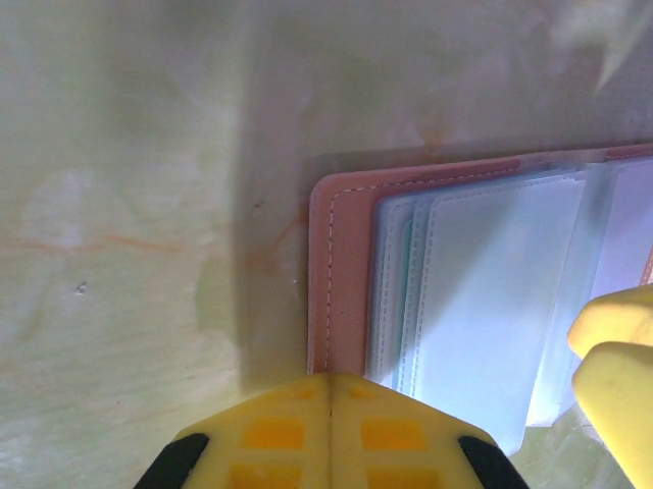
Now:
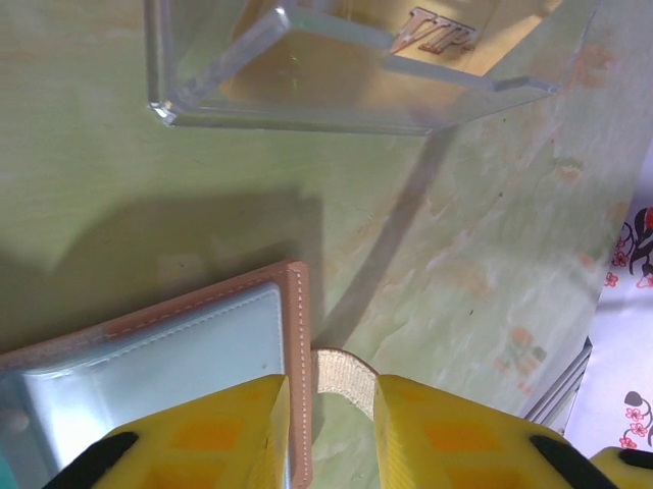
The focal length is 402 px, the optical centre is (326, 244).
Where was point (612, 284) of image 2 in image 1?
out of view
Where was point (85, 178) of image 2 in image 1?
[631, 25]
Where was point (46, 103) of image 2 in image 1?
out of view
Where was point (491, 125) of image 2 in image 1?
out of view
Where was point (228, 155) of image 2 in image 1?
out of view
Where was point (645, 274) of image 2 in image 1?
out of view
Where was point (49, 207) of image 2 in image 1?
[613, 41]
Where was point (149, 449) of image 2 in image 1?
on the gripper
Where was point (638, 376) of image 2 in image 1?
out of view
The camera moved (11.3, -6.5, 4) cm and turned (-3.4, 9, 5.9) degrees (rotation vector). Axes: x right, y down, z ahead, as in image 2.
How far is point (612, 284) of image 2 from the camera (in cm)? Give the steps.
Same point in image 1: out of view, so can't triangulate
Depth ≈ 53.3 cm
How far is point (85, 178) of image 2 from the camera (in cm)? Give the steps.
Same point in image 1: (631, 25)
Lens distortion: small
With the camera's turn undone = (631, 25) rotated by (3.4, -9, -5.9) degrees = (527, -10)
Shift in x = 527 − 85 = 442 px
Pixels from centre = 527 − 326 = 201 px
Depth = (focal length × move right − pixels from centre × move ahead) ÷ shift = (402 × 11.3 − 201 × 4) ÷ 442 = (4542.6 − 804) ÷ 442 = 3738.6 ÷ 442 = 8.5 cm
